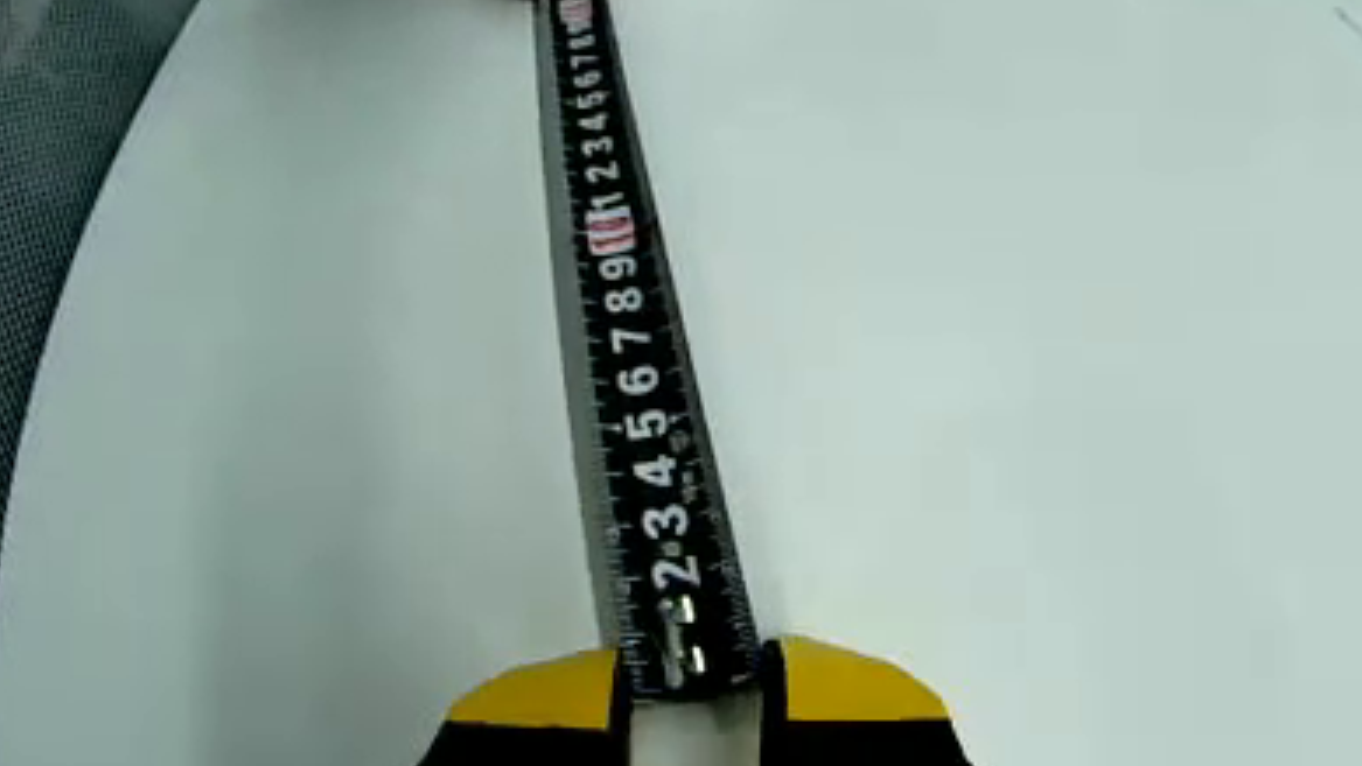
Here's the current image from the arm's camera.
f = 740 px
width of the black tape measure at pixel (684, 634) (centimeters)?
2.5

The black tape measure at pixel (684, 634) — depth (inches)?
4.6

